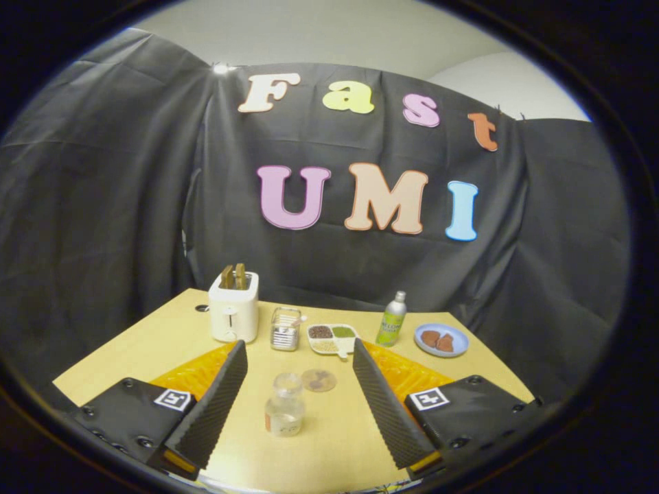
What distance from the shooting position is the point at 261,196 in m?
0.885

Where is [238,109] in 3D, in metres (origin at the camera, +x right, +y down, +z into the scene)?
(-0.421, -0.785, 0.837)

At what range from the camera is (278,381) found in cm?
22.3

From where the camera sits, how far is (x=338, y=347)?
541 mm

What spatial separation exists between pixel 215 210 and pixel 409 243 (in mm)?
835

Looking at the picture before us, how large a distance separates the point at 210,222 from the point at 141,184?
1.185ft

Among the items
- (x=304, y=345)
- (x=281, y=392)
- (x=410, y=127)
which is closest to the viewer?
(x=281, y=392)

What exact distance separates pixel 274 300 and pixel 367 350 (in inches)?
34.34

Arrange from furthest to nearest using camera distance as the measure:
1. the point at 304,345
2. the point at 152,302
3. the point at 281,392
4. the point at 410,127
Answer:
the point at 410,127, the point at 152,302, the point at 304,345, the point at 281,392

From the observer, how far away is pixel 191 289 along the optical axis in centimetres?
75.6

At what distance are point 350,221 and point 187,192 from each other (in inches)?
28.27

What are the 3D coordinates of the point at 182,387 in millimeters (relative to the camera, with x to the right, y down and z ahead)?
(-64, 73, 65)

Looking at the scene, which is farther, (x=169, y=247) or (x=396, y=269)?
(x=396, y=269)

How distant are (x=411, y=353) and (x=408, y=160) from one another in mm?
861

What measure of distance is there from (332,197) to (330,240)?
0.202 meters

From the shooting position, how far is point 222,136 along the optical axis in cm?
81.3

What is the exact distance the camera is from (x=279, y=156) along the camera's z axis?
870 millimetres

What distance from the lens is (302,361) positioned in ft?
1.588

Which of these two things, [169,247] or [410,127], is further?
[410,127]

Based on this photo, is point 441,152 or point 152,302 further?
point 441,152

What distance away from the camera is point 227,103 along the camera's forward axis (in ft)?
2.589

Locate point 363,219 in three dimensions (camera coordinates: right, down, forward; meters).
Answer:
(0.139, -0.126, 0.901)

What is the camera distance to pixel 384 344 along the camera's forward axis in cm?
58.4
